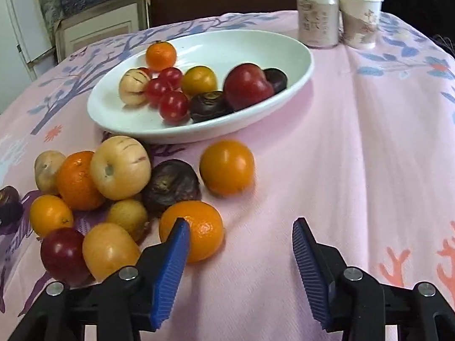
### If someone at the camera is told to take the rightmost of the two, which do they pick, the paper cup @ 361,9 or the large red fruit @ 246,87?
the paper cup

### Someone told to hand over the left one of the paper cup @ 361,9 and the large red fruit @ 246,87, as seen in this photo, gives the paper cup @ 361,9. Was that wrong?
yes

